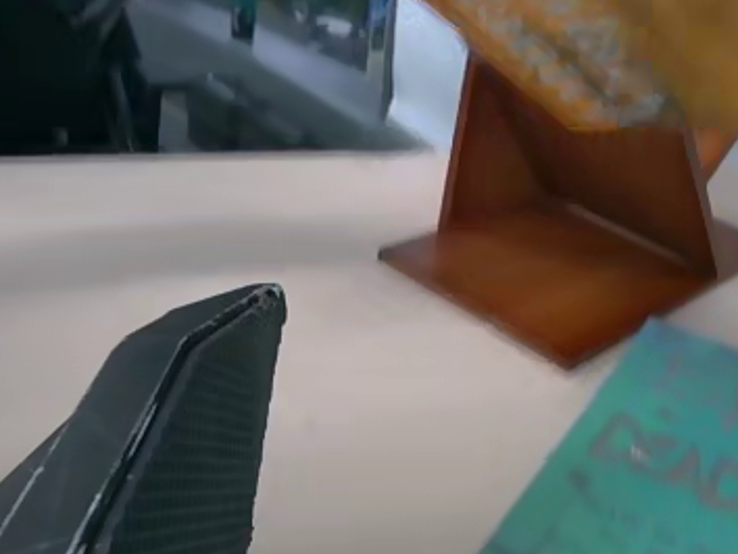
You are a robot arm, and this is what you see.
distance the surface at (549,542) and the surface at (693,236)
Use a full sentence.
The vector from the surface at (549,542) to the surface at (693,236) has a length of 31.4 centimeters.
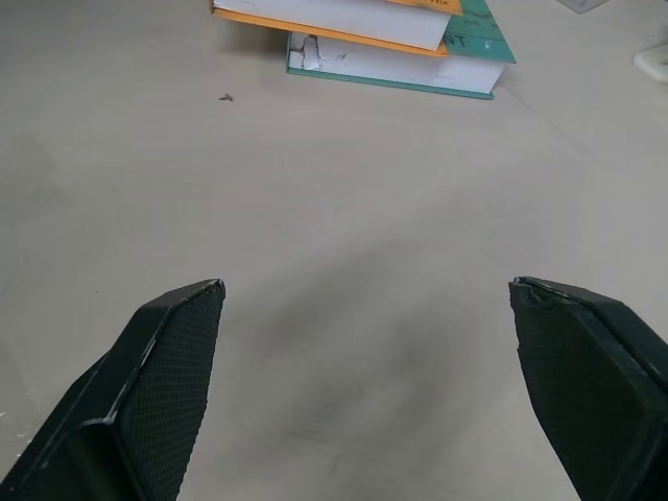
distance the surface at (561,362) and the teal book @ (419,57)
Use a full sentence.
The vector from the surface at (561,362) to the teal book @ (419,57) has a length of 27.4 centimeters.
